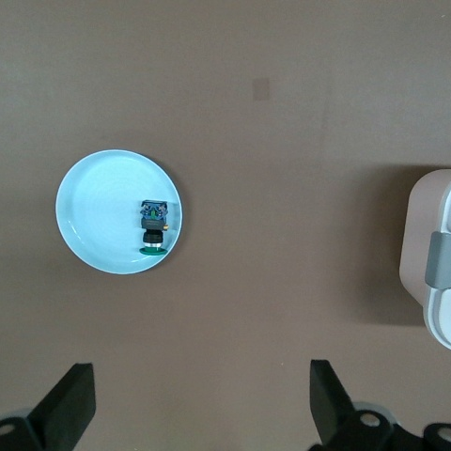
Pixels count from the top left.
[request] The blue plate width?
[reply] 0.185 m
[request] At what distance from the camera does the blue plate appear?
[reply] 0.552 m
